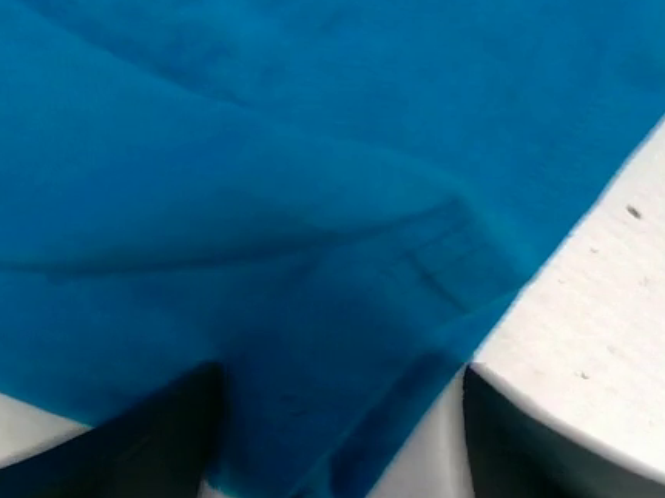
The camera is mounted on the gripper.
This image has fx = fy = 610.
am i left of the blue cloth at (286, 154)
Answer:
no
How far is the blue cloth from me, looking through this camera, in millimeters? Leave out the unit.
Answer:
135
